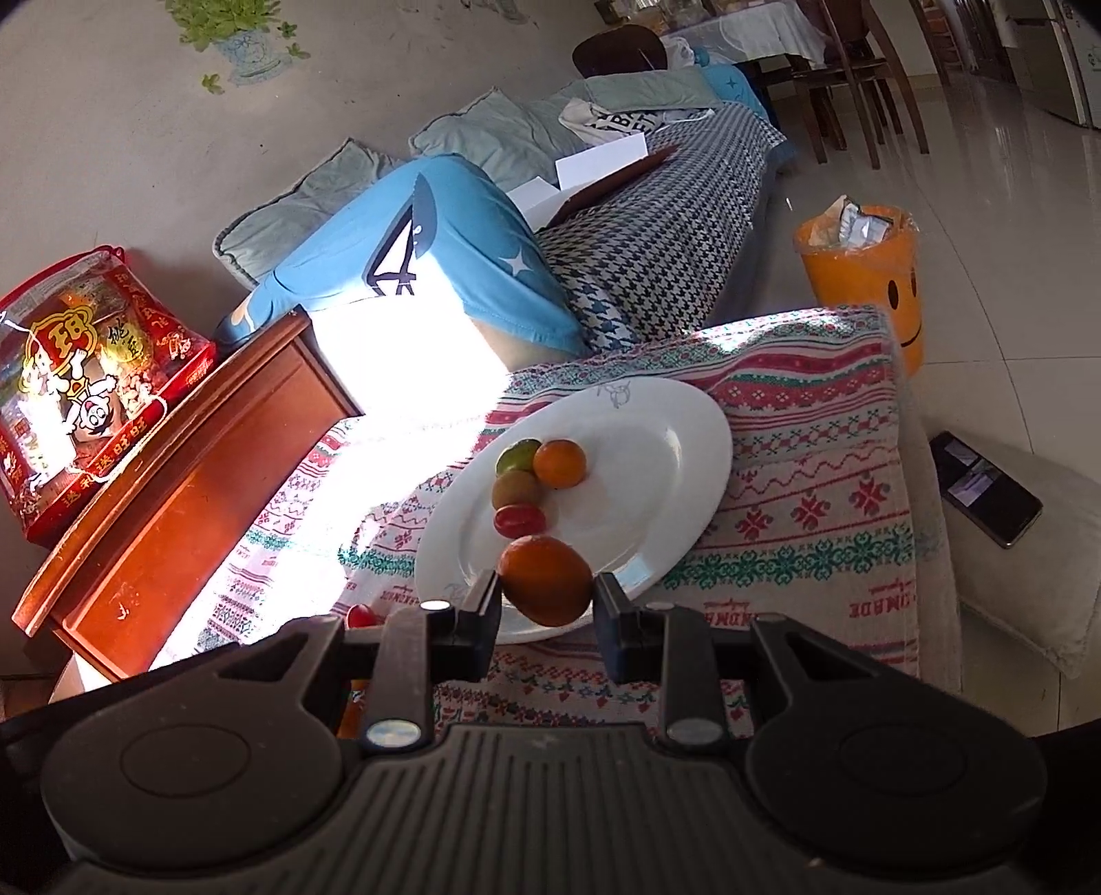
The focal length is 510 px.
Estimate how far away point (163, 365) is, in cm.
56.6
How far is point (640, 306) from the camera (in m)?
0.589
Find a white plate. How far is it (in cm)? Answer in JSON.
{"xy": [655, 439], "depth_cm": 29.8}
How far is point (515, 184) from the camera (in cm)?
109.6
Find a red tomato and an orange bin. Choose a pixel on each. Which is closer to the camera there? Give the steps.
Red tomato: at (517, 520), depth ≈ 28.6 cm
Orange bin: at (877, 275), depth ≈ 54.4 cm
Comparison: 28.6 < 54.4
Closer to the camera: red tomato
